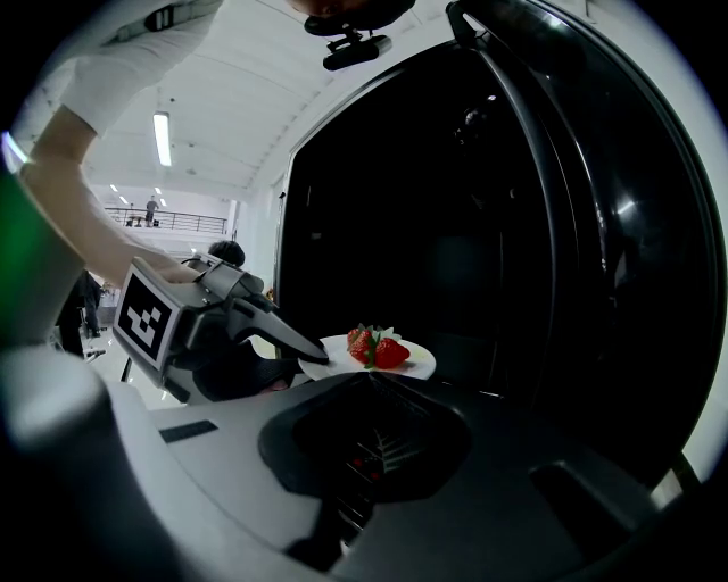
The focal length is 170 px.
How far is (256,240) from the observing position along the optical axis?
264.8 cm

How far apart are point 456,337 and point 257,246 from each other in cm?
317.3

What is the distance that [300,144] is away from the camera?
0.221 m

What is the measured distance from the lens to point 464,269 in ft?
1.092

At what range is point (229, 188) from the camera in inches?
108.78

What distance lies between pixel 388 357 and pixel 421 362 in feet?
0.151

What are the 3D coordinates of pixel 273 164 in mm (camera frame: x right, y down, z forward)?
(-1504, -2017, 2222)

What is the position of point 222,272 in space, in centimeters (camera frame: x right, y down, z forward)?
(-13.4, -1.5, 13.2)

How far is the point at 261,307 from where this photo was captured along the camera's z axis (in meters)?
0.150

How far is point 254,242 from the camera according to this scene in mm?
2688

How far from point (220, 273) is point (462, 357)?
0.432m

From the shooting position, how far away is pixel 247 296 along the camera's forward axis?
153mm

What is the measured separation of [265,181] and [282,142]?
3.159 ft

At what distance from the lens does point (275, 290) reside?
0.254 meters

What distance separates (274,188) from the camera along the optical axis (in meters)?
2.488

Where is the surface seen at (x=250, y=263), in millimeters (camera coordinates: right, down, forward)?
(-2059, -453, 2707)

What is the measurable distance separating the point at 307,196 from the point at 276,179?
3030mm
